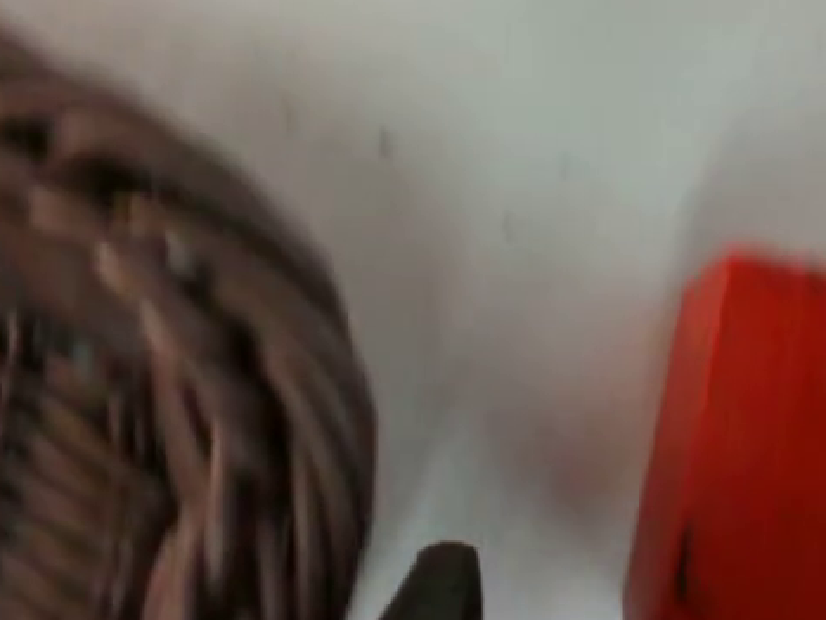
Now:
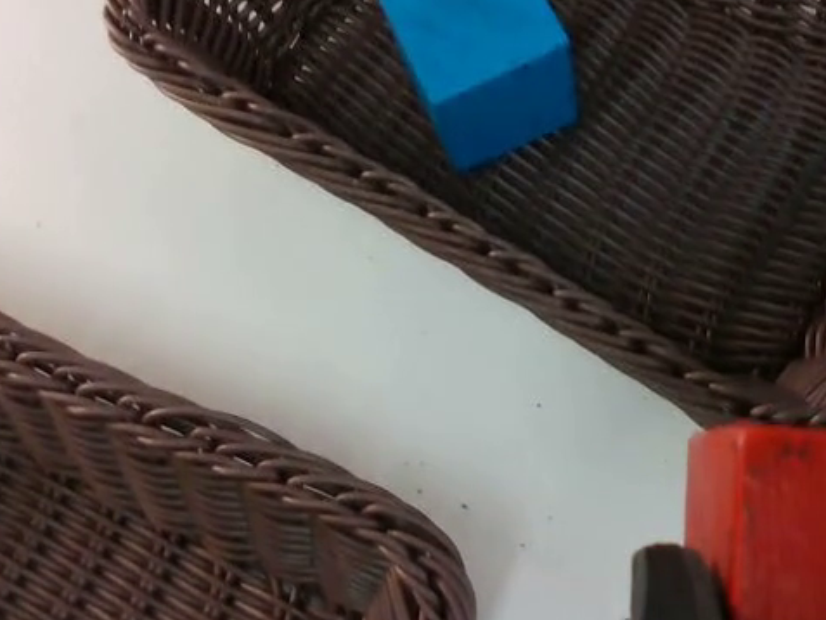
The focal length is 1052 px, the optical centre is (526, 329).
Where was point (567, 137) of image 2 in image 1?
out of view
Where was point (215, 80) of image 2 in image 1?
out of view
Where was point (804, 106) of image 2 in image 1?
out of view
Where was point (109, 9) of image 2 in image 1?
out of view
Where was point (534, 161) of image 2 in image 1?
out of view
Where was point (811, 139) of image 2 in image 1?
out of view
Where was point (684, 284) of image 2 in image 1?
out of view
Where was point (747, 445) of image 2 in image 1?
moved
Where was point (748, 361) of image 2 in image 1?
out of view
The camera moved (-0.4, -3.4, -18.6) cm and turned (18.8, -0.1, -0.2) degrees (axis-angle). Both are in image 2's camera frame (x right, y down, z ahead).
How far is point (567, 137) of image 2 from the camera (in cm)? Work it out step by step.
Match in image 1: out of view, so can't triangulate
Estimated depth ≈ 38.9 cm
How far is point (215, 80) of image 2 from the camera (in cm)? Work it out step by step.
Match in image 1: out of view, so can't triangulate
Estimated depth ≈ 34.0 cm
